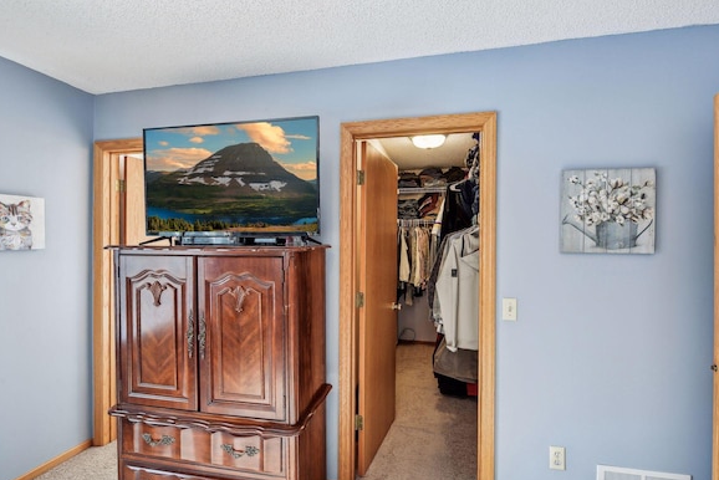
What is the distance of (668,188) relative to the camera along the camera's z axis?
176 centimetres

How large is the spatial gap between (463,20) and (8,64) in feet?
8.08

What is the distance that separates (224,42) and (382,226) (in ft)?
4.68

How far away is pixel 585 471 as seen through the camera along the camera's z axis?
6.05 ft

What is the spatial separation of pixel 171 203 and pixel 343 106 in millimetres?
1093

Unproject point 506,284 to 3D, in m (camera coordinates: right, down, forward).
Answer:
(0.76, 0.23, 1.96)

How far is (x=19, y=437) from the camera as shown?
2271 millimetres

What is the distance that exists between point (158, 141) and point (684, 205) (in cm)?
264

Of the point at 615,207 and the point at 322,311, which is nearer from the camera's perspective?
the point at 615,207

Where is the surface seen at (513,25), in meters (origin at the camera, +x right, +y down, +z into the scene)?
(0.71, -0.99, 1.77)

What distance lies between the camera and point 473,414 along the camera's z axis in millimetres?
3139

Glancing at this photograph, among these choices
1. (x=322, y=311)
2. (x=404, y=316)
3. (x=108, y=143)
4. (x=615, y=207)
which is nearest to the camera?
(x=615, y=207)

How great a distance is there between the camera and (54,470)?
242 cm

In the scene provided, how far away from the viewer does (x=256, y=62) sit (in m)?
2.19

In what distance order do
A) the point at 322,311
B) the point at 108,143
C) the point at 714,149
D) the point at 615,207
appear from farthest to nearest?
1. the point at 108,143
2. the point at 322,311
3. the point at 615,207
4. the point at 714,149

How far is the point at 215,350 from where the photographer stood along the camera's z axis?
1.86 meters

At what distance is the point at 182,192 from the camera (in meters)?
2.13

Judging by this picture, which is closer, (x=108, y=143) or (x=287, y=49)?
(x=287, y=49)

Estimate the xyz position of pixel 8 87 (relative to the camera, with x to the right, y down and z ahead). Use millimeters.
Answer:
(-1950, -845, 2236)

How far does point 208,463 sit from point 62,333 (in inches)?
55.8

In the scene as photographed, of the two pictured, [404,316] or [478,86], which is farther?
[404,316]

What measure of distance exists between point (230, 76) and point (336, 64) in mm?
668

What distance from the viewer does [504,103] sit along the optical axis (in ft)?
6.47
